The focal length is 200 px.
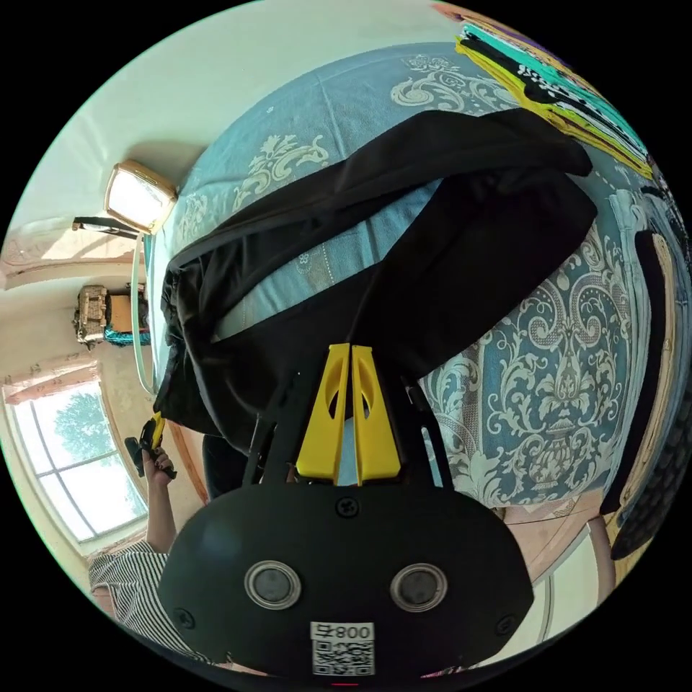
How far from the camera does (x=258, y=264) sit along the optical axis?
30.7 centimetres

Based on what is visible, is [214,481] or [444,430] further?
[214,481]

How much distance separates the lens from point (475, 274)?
0.584 ft

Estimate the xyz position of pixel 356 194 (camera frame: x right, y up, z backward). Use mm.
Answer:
(9, 193, -202)

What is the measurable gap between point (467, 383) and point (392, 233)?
0.19 meters

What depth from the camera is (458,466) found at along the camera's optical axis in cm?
20.5

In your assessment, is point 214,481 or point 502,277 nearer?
point 502,277

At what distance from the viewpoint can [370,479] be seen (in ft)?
0.20

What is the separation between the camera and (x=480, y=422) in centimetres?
19.3

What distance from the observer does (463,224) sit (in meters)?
0.17

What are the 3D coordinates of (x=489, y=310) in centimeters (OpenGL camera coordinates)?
(14.7, 4.5, -17.8)

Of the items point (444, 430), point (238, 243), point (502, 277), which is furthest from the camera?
point (238, 243)

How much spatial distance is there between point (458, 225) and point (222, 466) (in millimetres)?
728

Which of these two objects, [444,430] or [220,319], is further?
[220,319]

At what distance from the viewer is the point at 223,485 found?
43.1 centimetres

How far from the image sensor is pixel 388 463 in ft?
0.20

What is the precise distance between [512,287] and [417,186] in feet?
0.53

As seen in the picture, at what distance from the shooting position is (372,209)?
21.2 cm

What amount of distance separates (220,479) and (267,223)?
2.085ft

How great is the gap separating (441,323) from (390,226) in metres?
0.13

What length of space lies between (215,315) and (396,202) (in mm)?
406

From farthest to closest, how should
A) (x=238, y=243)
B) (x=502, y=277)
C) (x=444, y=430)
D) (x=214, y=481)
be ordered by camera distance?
(x=214, y=481) → (x=238, y=243) → (x=444, y=430) → (x=502, y=277)

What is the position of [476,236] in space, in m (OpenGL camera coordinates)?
(0.137, 0.126, -0.170)
